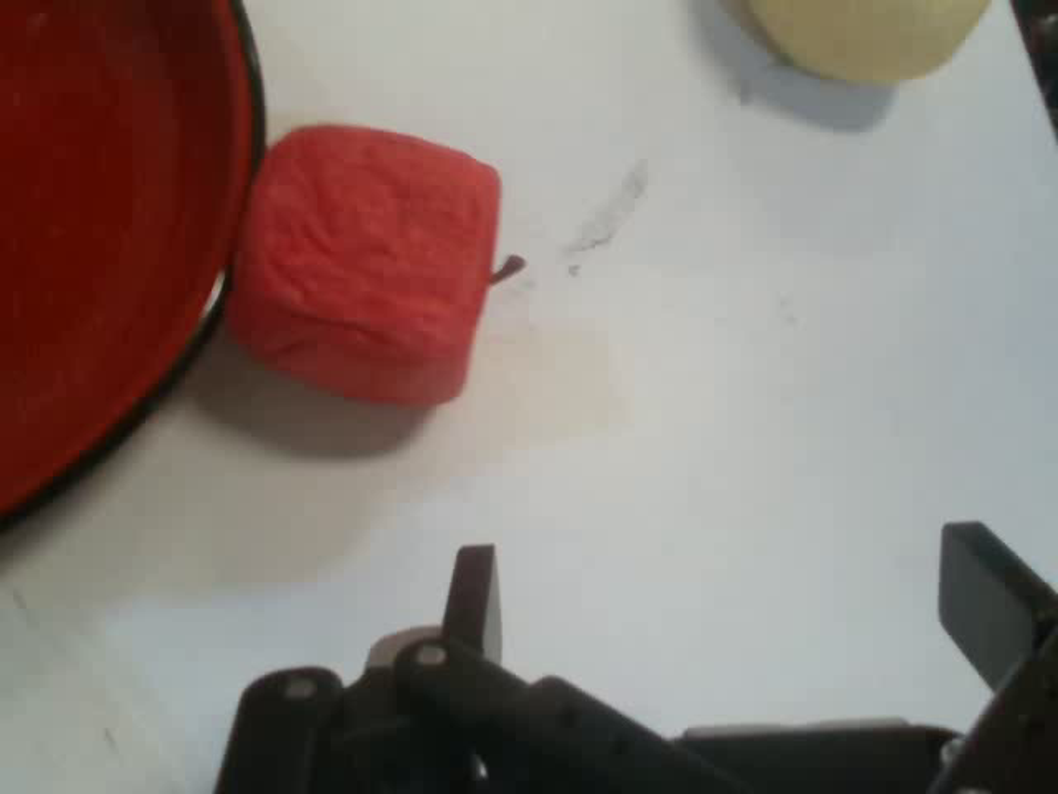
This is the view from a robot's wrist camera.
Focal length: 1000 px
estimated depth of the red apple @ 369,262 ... 23.2 cm
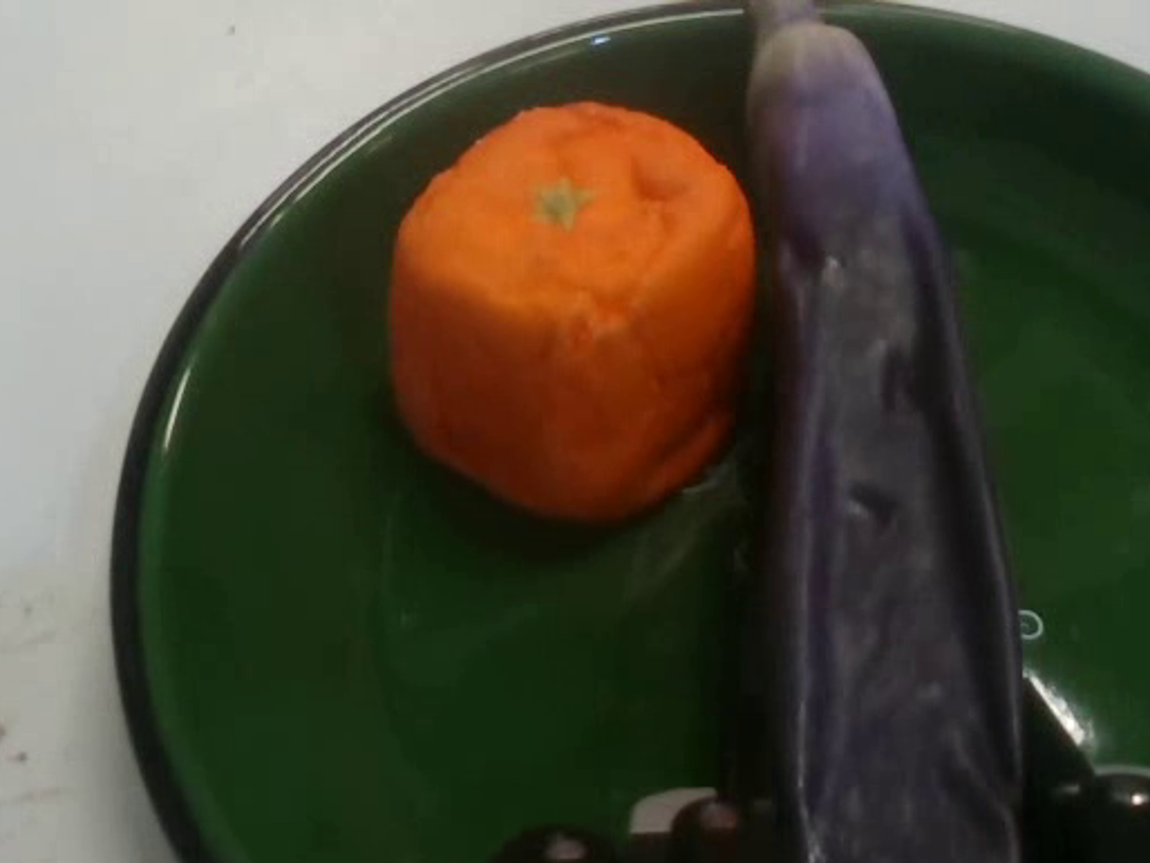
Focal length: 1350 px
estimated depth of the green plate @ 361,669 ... 22.7 cm
